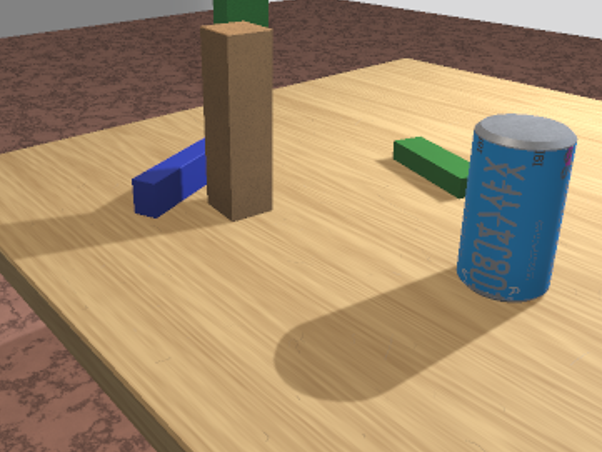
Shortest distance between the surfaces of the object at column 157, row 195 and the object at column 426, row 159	7.3 inches
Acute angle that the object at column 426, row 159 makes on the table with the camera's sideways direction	64 deg
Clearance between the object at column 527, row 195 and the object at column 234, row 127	6.9 inches
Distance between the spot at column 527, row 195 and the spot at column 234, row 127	9.3 inches
